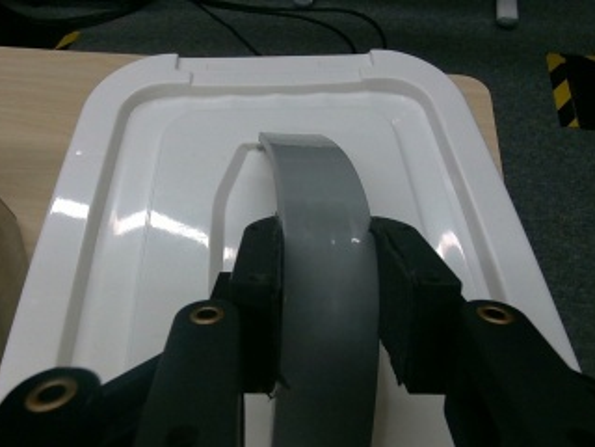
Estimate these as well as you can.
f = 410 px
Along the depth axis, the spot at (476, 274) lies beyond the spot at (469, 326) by 0.084 metres.
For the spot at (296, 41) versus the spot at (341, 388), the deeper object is the spot at (296, 41).
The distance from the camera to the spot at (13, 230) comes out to 0.282 metres.
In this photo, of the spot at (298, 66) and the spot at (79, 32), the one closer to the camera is the spot at (298, 66).
